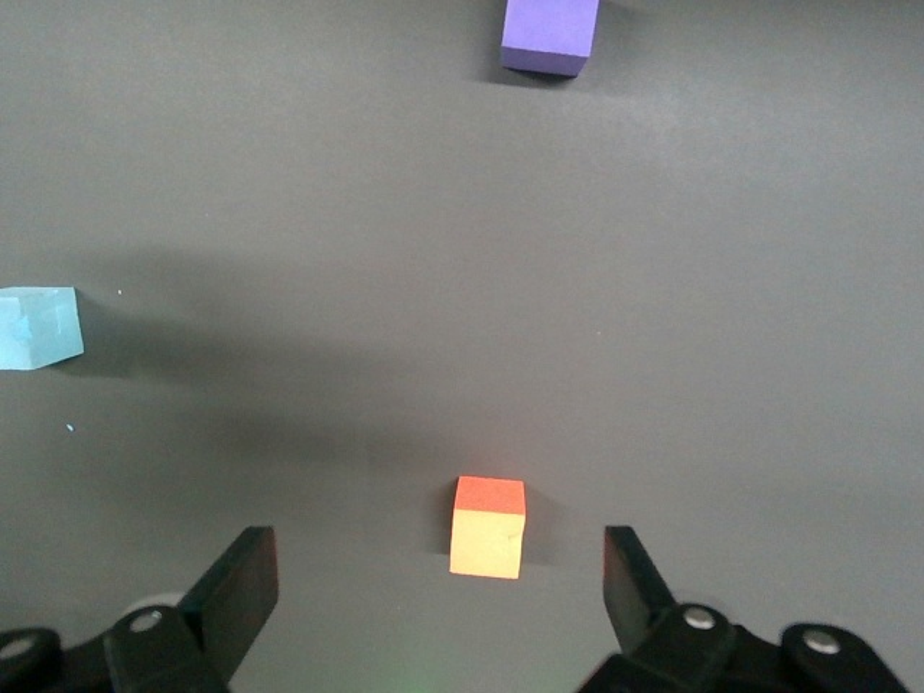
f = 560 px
**Question:** If the items were listed from top to bottom as they appear in the image, would the orange block near x=488, y=513 come after the purple block near x=546, y=32?
**Answer:** yes

**Question:** From which side of the photo should a sideways-moving cover start so that the purple block near x=546, y=32 stays visible longer than the light blue block near x=39, y=324, left or right?
**Answer:** left

**Question:** Which side, left or right, should the arm veer to avoid clipping the light blue block near x=39, y=324?
**Answer:** right

